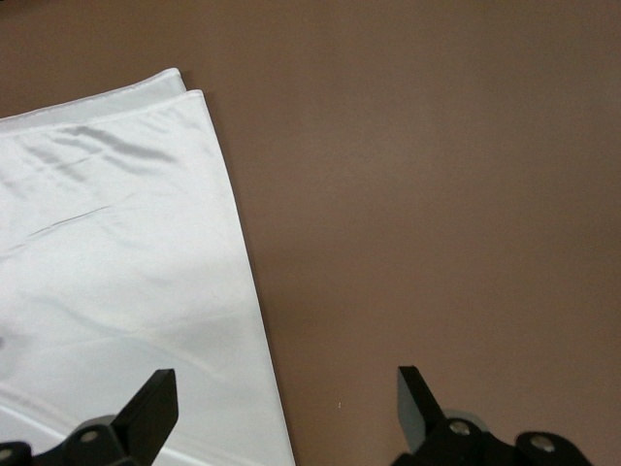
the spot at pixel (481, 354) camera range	60.9 cm
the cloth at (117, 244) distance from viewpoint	58.1 cm
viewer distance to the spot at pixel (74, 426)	61.0 cm
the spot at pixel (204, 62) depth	55.7 cm
